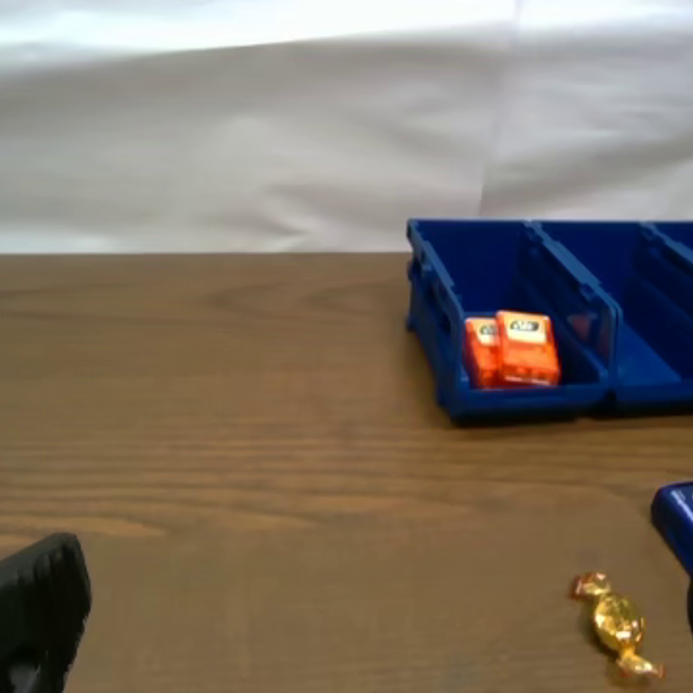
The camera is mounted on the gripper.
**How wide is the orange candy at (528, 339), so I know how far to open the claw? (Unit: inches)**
The real width of the orange candy at (528, 339) is roughly 1.4 in.

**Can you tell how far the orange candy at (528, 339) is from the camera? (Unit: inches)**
The orange candy at (528, 339) sits 15.7 in from the camera.

